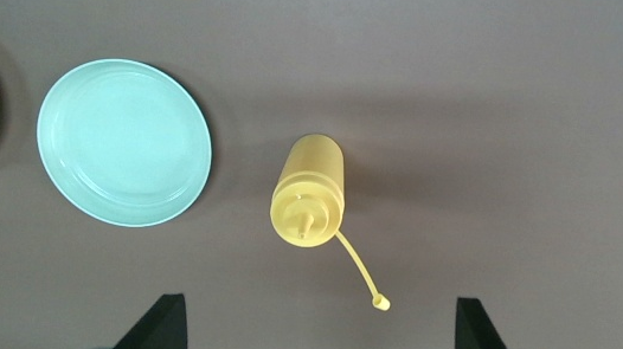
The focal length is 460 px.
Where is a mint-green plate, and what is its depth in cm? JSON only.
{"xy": [122, 135], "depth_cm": 53.6}
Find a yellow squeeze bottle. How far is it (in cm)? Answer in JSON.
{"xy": [309, 192], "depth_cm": 38.9}
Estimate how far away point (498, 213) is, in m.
0.566
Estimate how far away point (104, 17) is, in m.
0.510
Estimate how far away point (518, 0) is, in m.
0.504
